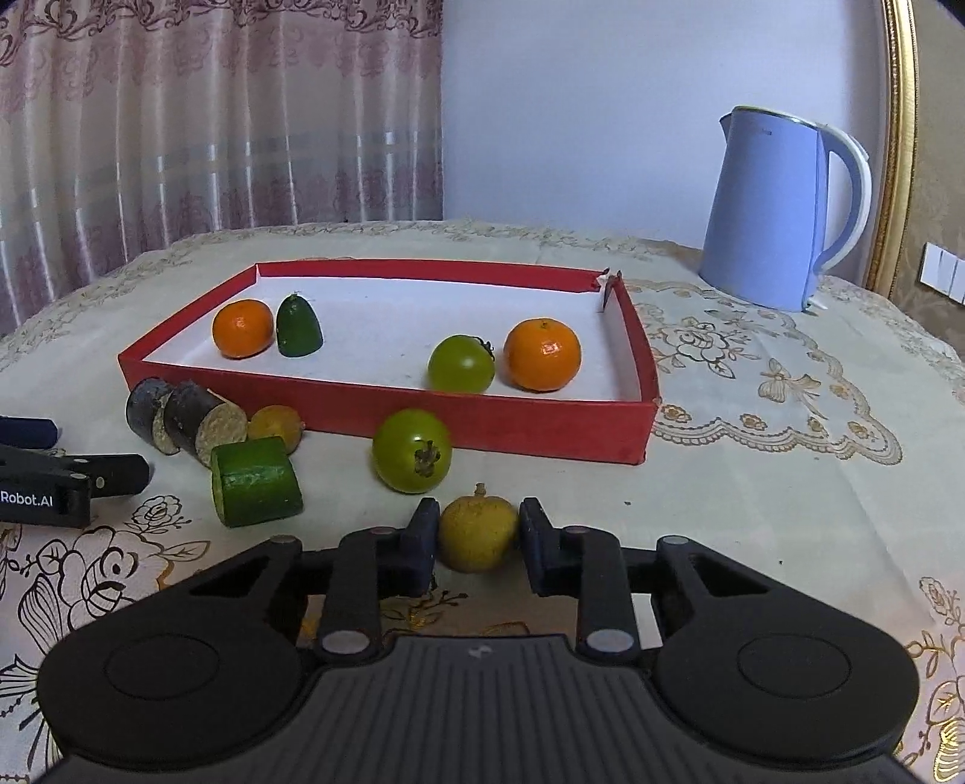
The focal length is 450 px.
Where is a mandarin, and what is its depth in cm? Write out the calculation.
Pixel: (541, 352)
Edges: (503, 354), (581, 354)
Size in pixels = 581 - 503 = 78 px
Physical size ~ 4.3 cm
Depth = focal length * physical size / size in pixels = 450 * 4.3 / 78 = 24.8 cm
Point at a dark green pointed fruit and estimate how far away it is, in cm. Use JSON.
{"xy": [296, 322], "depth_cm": 27.2}
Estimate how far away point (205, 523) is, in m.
0.159
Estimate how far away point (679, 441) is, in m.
0.221
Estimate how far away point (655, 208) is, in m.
1.021
